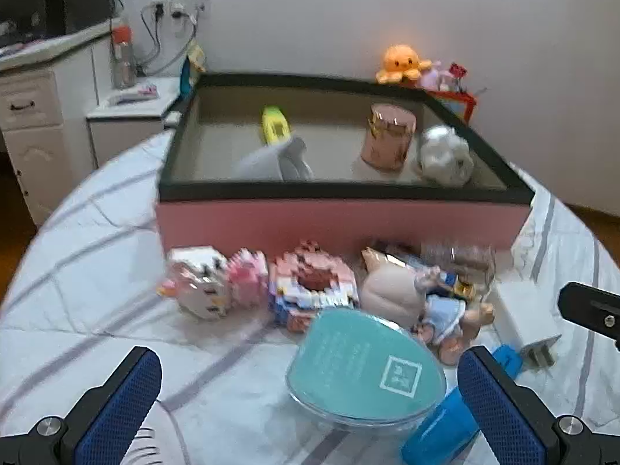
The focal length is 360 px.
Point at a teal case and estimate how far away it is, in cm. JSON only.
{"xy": [358, 368], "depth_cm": 14.7}
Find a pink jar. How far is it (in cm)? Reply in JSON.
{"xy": [390, 129], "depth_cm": 30.9}
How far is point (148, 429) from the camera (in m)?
0.14
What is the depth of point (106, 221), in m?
0.24
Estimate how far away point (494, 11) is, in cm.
108.9
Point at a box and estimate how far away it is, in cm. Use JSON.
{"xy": [351, 203], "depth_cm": 21.9}
